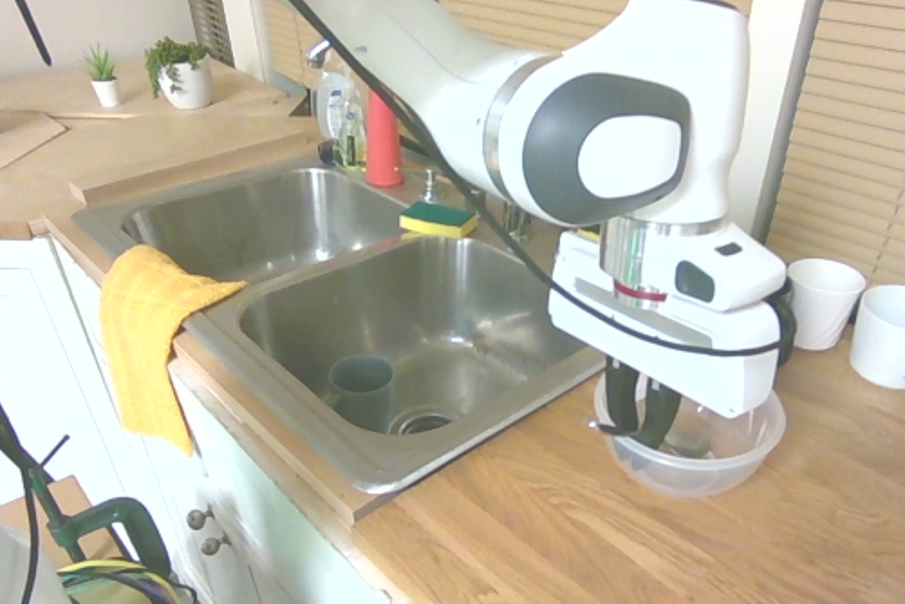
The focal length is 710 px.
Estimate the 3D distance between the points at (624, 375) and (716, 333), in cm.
11.0
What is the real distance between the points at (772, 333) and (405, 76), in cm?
28.9
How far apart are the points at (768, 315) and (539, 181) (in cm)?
18.2
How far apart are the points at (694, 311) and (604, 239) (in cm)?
8.1
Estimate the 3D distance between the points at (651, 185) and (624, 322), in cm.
14.3
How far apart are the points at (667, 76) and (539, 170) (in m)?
0.096
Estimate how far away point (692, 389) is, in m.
0.496
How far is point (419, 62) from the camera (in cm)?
44.8
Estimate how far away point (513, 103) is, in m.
0.397
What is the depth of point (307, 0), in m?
0.379
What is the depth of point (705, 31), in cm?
40.5
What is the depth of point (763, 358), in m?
0.462
